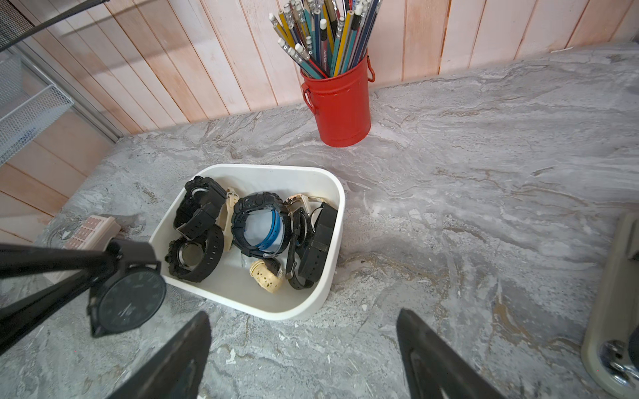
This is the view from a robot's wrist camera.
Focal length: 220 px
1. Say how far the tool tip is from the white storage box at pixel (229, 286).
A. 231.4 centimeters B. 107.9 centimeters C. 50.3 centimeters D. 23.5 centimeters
D. 23.5 centimeters
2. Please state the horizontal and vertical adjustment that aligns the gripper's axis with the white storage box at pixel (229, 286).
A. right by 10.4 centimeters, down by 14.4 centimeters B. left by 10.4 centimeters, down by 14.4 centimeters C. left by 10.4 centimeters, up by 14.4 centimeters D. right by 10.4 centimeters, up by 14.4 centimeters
B. left by 10.4 centimeters, down by 14.4 centimeters
